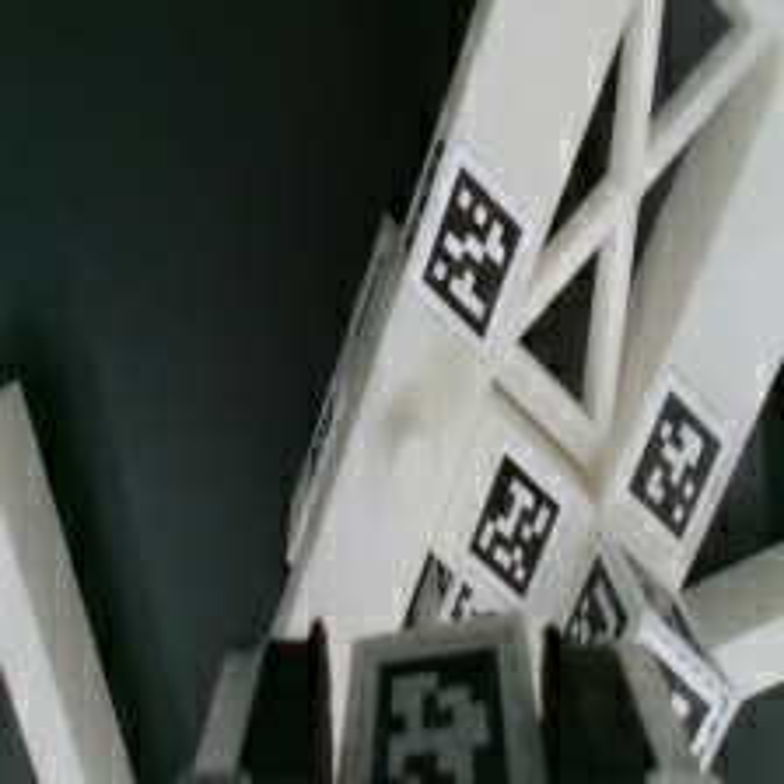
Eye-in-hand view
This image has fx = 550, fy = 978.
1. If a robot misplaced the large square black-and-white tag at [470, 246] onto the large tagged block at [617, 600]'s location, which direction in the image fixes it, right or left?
Left.
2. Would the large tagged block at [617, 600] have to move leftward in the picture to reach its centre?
Yes.
